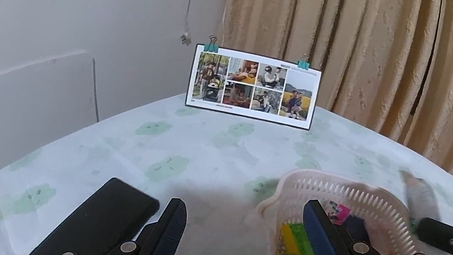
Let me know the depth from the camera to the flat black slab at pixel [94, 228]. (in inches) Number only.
7.0
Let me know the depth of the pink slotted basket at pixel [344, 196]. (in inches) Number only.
9.1
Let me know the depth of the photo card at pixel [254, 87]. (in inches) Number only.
19.0
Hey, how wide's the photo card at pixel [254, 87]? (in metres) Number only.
0.141
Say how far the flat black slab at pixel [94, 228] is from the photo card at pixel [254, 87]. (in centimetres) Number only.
41.1
